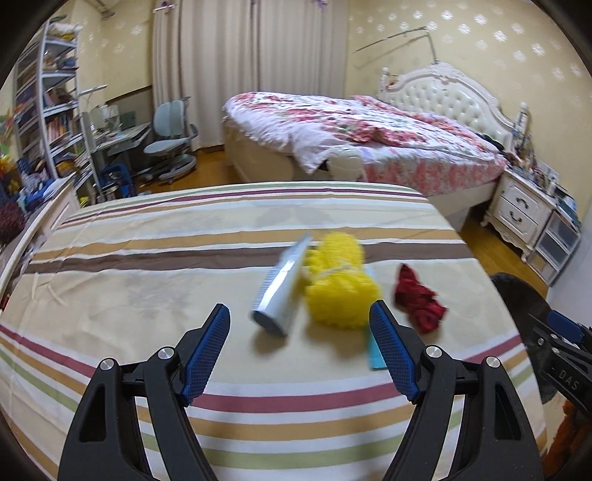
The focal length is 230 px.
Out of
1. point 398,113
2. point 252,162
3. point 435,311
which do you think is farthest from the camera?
point 398,113

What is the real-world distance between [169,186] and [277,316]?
2.124 meters

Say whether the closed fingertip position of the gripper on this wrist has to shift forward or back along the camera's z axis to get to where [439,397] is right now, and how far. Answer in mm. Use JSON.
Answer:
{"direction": "back", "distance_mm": 83}

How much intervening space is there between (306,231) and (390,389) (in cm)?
18.8

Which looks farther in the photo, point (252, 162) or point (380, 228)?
point (252, 162)

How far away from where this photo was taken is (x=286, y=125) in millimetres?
743

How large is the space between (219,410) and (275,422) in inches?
1.48

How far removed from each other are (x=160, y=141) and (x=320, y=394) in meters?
2.481

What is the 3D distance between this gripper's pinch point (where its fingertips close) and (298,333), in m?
0.045

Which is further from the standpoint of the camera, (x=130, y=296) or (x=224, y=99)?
(x=224, y=99)

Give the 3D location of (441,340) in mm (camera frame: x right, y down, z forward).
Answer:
(122, 78, 155)

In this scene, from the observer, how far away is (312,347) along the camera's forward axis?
156 mm

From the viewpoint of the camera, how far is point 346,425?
4.34 inches

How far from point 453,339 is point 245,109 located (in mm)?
1492

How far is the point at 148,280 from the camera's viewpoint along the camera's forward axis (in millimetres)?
196

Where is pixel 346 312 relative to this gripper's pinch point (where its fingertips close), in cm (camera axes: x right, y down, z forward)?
(3.3, 0.9, 2.1)

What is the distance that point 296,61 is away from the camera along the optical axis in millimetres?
2097

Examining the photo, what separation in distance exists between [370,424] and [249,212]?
0.269 metres

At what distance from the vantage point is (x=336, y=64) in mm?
2290

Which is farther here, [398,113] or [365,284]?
[398,113]

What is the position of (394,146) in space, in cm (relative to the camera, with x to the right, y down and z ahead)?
(32.6, -34.8, 66.8)

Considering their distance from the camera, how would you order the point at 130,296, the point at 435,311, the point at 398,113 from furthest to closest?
1. the point at 398,113
2. the point at 130,296
3. the point at 435,311

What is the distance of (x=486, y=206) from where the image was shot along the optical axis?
4.560 ft

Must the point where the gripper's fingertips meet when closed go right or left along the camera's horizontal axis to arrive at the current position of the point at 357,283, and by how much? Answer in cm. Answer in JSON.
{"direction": "right", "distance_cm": 3.7}

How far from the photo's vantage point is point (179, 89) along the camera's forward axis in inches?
70.04

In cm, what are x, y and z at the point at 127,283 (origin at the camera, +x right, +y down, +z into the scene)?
(-18.5, 3.7, 19.1)

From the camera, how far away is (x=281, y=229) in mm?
263
